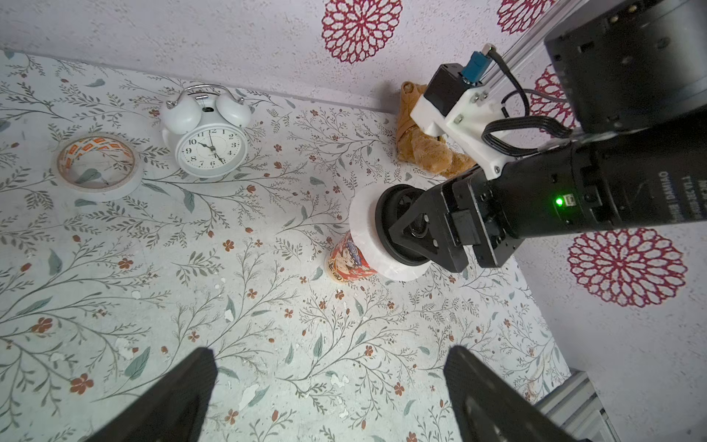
If I want a cropped picture showing the white alarm clock without the tape roll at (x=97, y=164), should I cut from the left or right side?

Left.

Suppose the tape roll slid a tiny bit left within the picture. Would its on-screen distance from the white alarm clock grow?

Yes.

